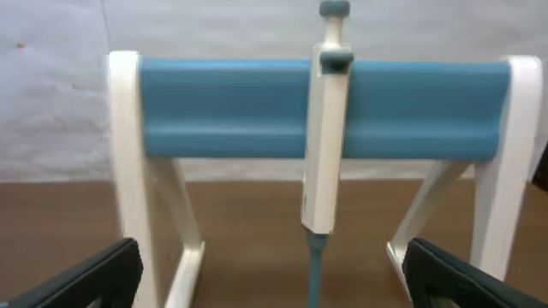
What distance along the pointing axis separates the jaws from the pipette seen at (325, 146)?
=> About 9.9 centimeters
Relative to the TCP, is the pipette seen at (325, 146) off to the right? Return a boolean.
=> True
